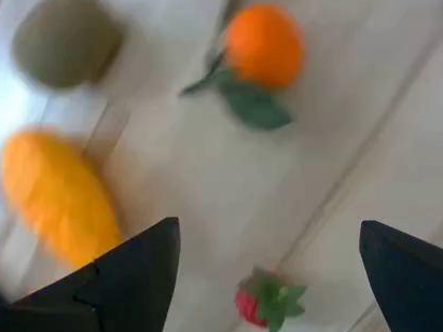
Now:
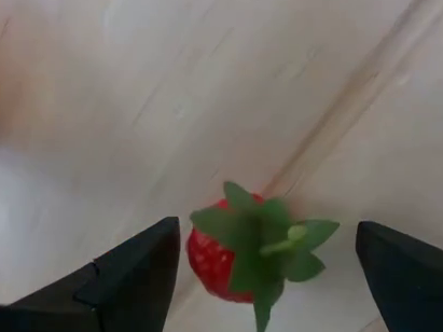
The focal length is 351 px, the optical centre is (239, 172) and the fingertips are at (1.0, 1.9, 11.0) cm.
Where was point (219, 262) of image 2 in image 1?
[251, 306]
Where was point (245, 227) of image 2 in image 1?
[262, 290]
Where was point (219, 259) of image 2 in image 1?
[251, 304]
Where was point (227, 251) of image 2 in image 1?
[255, 301]
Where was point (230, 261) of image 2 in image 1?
[255, 305]
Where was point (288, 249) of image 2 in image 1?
[282, 300]
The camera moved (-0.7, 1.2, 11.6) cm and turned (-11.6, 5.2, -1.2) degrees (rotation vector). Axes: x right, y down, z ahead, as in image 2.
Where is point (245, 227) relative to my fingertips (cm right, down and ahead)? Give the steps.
In image 1: (262, 290)
Lens distortion: small, but the point shifts too little to triangulate reliably
Depth ≈ 9.6 cm
Right of the camera = (x - centre x) * depth / focal length = (245 - 239) * 9.6 / 351 = 0.2 cm
Down from the camera = (y - centre y) * depth / focal length = (227 - 172) * 9.6 / 351 = 1.5 cm
Offset = (right, down, depth) - fingertips = (0.2, 1.5, 9.6) - (1.0, 1.9, 11.0) = (-0.8, -0.4, -1.4) cm
Would closing now pinch that exact spot? yes
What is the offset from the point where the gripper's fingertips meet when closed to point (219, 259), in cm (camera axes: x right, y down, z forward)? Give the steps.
In image 1: (251, 304)
Lens distortion: small, but the point shifts too little to triangulate reliably
Depth ≈ 9.7 cm
Right of the camera = (x - centre x) * depth / focal length = (219 - 239) * 9.7 / 351 = -0.6 cm
Down from the camera = (y - centre y) * depth / focal length = (259 - 172) * 9.7 / 351 = 2.4 cm
Offset = (right, down, depth) - fingertips = (-0.6, 2.4, 9.7) - (1.0, 1.9, 11.0) = (-1.6, 0.5, -1.3) cm
Would closing now pinch that exact spot? yes
